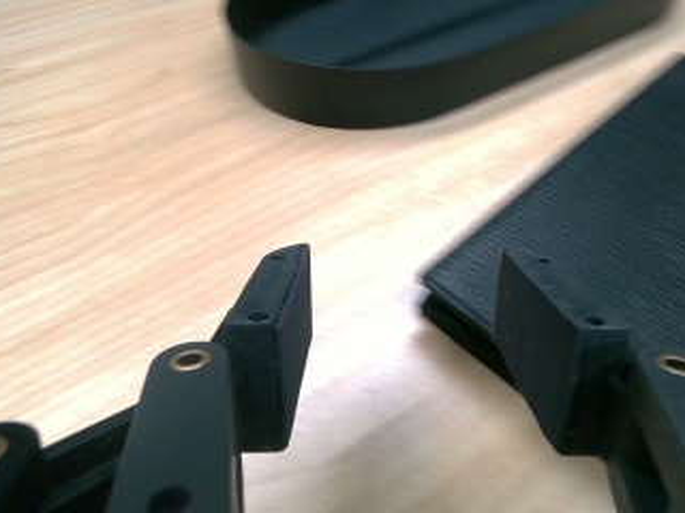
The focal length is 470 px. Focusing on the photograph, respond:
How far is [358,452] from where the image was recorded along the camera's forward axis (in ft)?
0.414

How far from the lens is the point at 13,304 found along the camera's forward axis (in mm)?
166

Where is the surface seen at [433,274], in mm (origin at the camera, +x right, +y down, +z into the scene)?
(31, 6, 156)

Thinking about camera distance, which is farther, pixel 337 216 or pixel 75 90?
pixel 75 90

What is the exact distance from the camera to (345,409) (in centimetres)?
13.4

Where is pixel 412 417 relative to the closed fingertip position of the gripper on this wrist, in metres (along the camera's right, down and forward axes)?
(0.006, 0.038, 0.018)

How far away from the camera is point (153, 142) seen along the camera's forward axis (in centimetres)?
22.2

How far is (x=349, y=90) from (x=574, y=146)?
0.099 meters

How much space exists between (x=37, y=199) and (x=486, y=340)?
19.0cm

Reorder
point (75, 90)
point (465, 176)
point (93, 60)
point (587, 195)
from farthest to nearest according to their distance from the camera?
point (93, 60), point (75, 90), point (465, 176), point (587, 195)

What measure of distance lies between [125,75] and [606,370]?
0.919ft

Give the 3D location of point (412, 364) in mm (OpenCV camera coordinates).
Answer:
(21, 33, 141)

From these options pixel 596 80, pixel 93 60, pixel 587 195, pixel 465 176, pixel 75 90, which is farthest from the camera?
pixel 93 60

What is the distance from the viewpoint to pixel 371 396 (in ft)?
0.447

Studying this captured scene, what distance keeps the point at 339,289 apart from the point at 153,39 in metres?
0.227

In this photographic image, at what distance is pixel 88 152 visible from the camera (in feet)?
0.721

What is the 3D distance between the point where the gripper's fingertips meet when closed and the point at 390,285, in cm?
4.8

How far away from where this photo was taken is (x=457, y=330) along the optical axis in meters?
0.147

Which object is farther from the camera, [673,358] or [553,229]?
[553,229]

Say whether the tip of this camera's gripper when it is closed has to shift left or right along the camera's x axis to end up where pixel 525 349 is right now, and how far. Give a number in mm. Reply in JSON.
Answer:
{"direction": "right", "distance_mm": 21}

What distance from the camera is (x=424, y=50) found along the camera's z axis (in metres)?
0.262

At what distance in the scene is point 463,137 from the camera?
21.1 cm

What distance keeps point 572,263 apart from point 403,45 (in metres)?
0.174

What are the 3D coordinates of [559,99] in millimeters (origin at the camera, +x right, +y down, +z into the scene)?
(108, -78, 226)

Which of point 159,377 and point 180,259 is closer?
point 159,377

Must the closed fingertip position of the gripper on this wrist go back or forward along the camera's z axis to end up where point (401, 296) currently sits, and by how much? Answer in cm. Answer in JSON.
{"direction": "forward", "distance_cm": 4.5}

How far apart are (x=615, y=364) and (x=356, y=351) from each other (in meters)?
0.086
